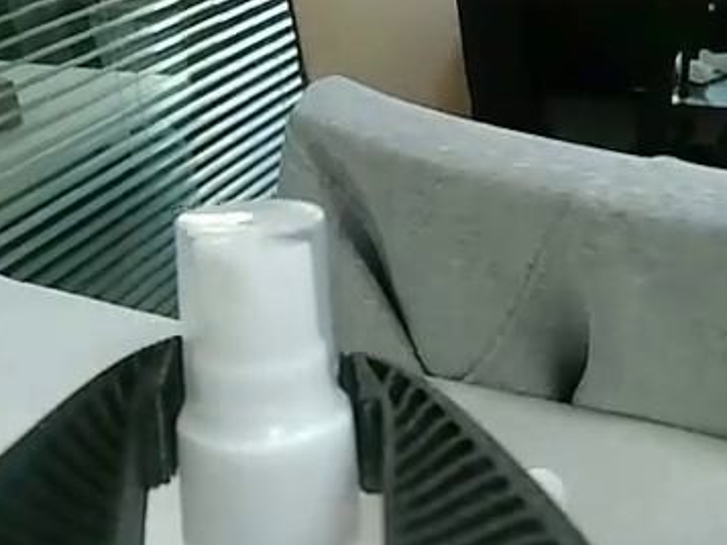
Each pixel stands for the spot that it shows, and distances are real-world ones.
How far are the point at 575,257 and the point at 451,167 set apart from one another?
81 millimetres

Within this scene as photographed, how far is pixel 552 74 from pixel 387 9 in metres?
0.599

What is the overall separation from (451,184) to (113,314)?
11.21 inches

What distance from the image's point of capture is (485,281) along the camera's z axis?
52.6 cm

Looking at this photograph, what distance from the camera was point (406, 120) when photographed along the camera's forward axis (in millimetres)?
519

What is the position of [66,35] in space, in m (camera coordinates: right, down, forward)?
(-0.302, -0.241, 0.907)

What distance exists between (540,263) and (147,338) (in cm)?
27.9

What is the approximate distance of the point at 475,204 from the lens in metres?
0.503

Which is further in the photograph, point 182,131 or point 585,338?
point 182,131

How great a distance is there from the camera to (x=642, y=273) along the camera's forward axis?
47.7 centimetres

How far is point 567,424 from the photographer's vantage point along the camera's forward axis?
1.747ft

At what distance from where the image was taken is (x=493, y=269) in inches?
20.45

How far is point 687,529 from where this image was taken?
467mm

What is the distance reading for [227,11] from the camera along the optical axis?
1.101 meters

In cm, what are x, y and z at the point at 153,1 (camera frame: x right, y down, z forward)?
(-23.3, -30.3, 99.7)

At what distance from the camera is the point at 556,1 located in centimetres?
165.1

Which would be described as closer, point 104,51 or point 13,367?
point 13,367

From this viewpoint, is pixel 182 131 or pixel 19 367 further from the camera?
pixel 182 131

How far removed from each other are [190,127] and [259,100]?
0.434ft

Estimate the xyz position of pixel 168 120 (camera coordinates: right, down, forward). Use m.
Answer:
(-0.227, -0.176, 1.047)

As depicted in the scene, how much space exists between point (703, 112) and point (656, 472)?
2.916 ft
